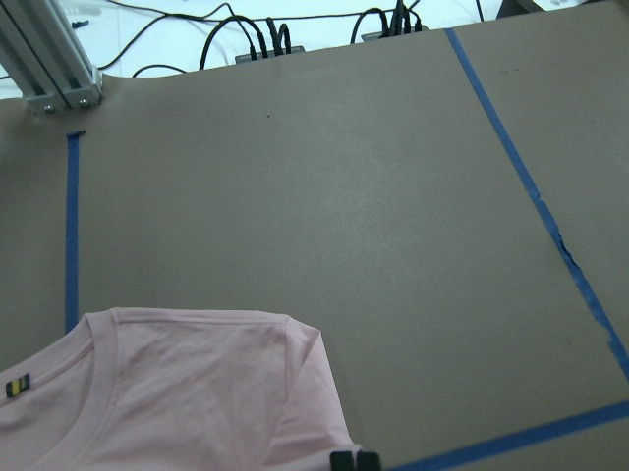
Question: Estimate how far the spot at pixel (121, 109) lies from the spot at pixel (81, 125) in the physical scene. [cm]
Answer: 4.0

Question: If I'm looking through this camera, how far away is the spot at pixel (558, 162), in cm?
Answer: 41.8

Question: Let me know how far beyond the spot at pixel (200, 340) the spot at pixel (81, 125) sits along the viewing direction. [cm]
Answer: 9.6

